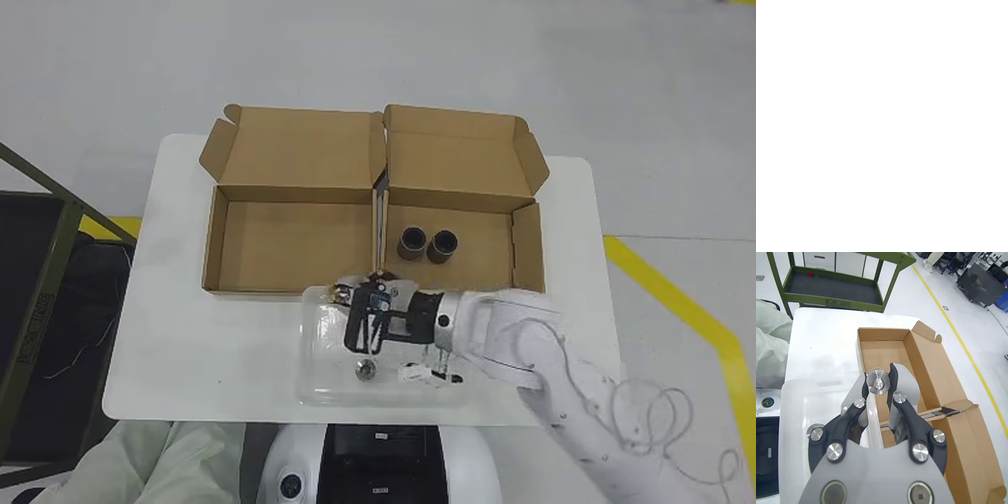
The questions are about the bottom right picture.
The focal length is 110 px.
The camera is separated from the spot at pixel (760, 394) by 48 cm.
From the viewpoint of this photo, the tray near (803, 395) is 33 cm away.
In this image, the depth of the green cart near (834, 283) is roughly 83 cm.
